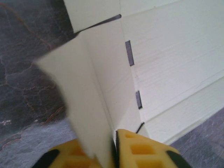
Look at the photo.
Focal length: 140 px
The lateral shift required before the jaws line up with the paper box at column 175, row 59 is 2.4 in right.
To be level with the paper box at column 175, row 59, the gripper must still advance 2.5 in.
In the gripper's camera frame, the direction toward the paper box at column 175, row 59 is up.
